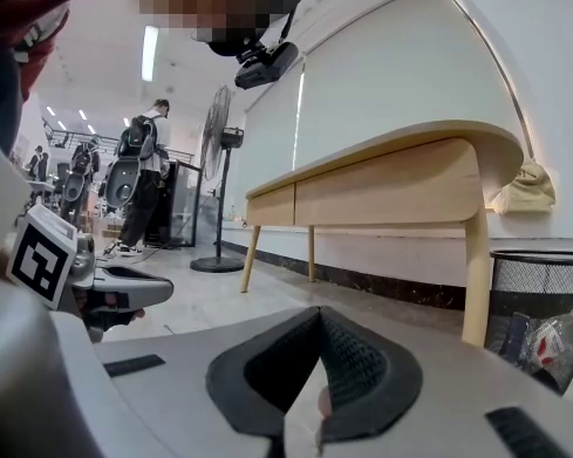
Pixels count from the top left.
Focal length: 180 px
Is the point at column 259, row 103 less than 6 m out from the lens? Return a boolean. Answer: true
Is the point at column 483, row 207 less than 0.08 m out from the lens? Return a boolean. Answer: false
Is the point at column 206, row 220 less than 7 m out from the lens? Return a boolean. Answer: true
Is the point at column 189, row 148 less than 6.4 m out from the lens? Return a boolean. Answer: true
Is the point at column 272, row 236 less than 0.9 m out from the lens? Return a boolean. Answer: false
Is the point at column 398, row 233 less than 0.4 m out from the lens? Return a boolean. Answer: false
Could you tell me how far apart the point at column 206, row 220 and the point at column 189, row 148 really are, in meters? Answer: 2.06 m
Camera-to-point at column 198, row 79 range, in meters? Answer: 2.59 m
